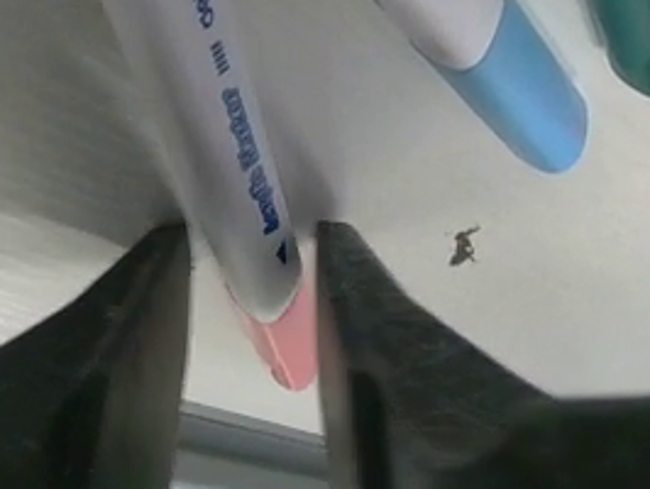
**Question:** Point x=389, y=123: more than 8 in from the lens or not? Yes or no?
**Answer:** no

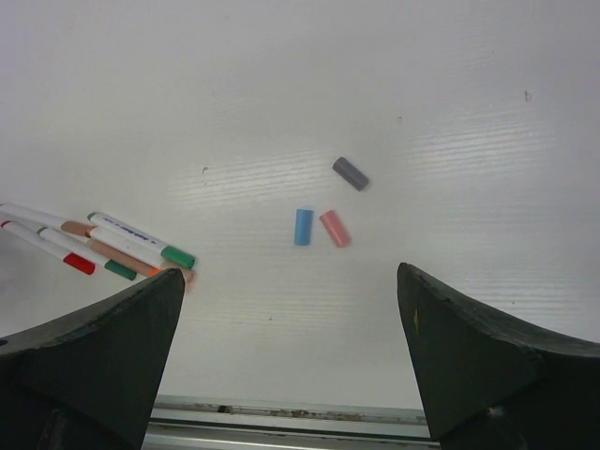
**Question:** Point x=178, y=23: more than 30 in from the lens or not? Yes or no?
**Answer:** no

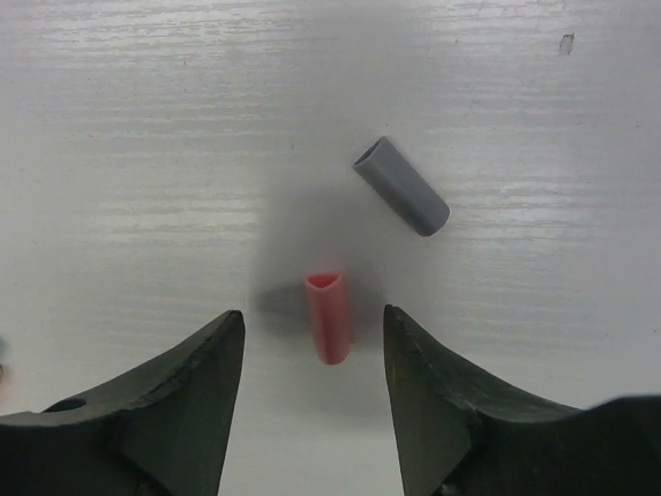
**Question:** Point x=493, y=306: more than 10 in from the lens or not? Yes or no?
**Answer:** no

